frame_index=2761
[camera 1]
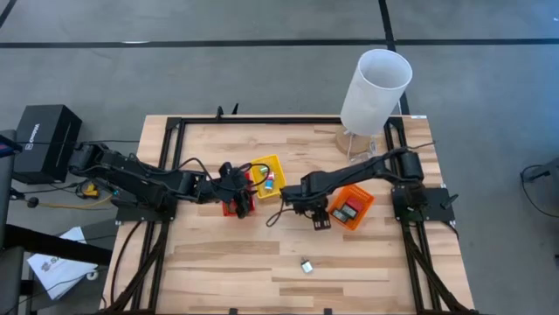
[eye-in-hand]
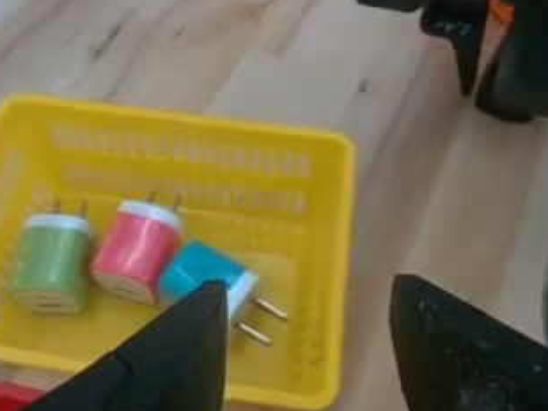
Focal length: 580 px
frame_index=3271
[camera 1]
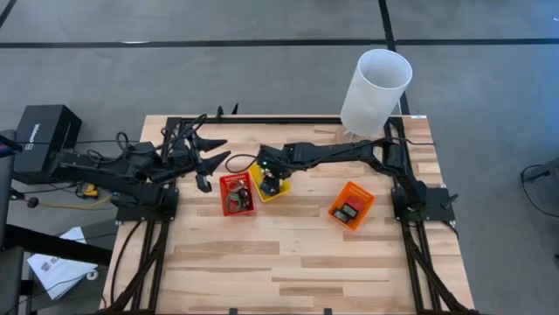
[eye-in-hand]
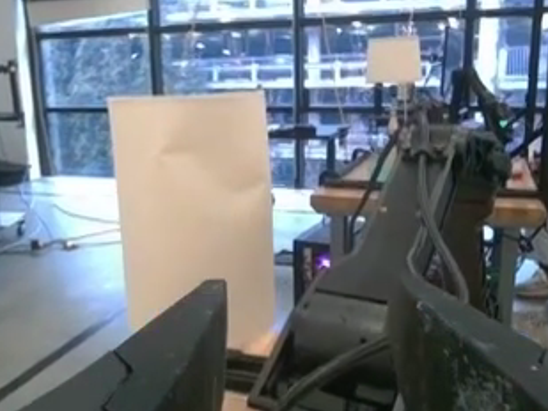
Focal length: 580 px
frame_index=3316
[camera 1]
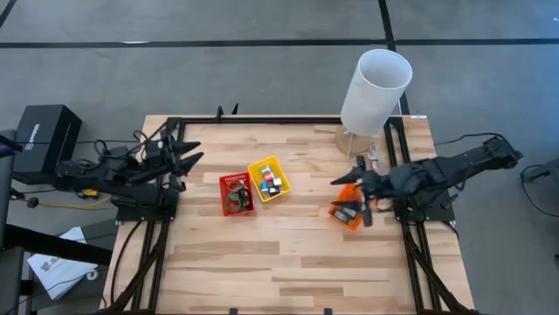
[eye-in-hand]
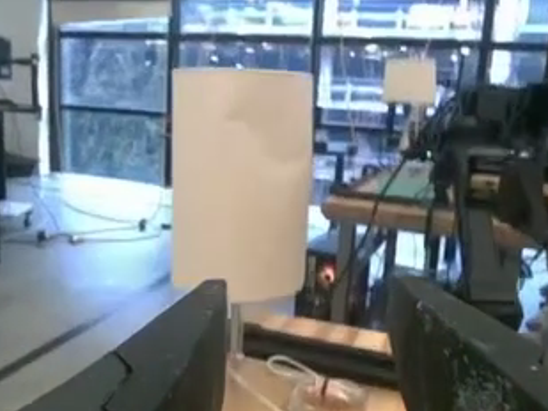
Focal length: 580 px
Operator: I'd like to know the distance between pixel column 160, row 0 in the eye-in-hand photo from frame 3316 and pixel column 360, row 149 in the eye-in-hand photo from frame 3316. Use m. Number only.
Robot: 2.326
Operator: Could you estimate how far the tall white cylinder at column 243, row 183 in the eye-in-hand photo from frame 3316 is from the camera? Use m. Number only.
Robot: 0.600
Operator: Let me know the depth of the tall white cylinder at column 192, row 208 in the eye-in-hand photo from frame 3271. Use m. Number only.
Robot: 0.535
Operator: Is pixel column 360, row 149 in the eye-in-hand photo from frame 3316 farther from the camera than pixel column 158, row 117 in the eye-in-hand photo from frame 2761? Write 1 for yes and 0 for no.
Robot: 1
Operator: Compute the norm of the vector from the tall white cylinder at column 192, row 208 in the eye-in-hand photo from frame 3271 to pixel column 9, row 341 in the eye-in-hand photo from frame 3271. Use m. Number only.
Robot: 2.771
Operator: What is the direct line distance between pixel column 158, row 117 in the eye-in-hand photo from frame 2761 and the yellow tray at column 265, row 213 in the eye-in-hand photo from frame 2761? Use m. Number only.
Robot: 0.070
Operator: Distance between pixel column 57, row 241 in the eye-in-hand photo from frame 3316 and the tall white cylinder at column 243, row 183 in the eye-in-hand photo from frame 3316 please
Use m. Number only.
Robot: 4.167
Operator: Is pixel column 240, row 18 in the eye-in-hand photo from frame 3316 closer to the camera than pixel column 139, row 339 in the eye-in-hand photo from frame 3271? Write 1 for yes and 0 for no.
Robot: 0
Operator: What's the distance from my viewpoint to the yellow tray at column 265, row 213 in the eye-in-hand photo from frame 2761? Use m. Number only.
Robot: 0.277
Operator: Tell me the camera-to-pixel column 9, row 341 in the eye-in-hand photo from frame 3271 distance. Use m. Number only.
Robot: 2.896
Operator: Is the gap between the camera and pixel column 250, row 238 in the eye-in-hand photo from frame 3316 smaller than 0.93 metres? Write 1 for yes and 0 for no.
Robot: 1
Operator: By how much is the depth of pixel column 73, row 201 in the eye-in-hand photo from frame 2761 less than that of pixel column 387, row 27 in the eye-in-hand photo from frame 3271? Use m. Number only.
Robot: 4.382
